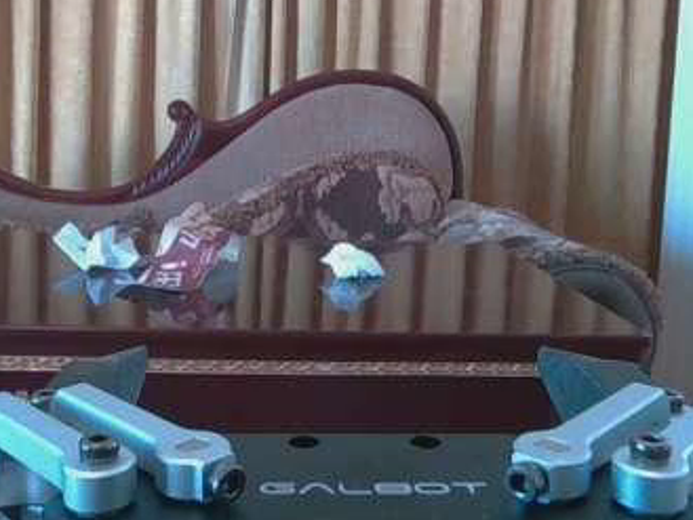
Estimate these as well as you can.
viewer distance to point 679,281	259.5 centimetres
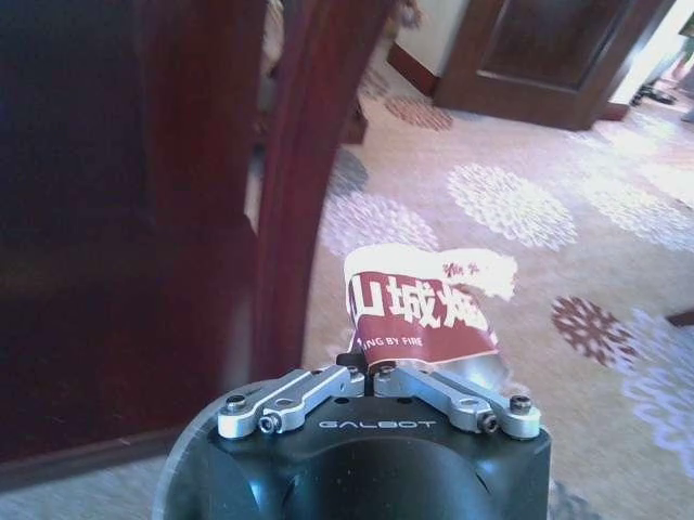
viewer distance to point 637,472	76.3 centimetres
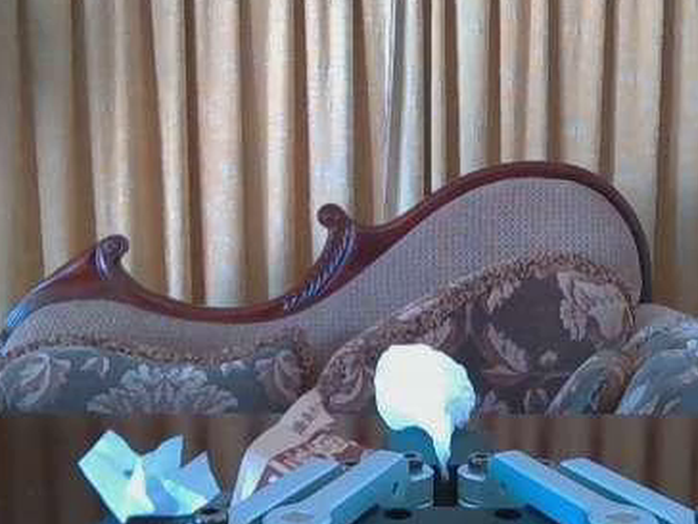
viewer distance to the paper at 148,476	51.5 centimetres
